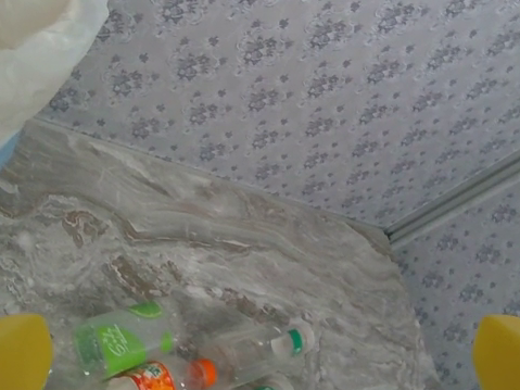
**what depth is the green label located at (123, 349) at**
0.399 metres

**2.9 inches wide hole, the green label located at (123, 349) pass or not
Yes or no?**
yes

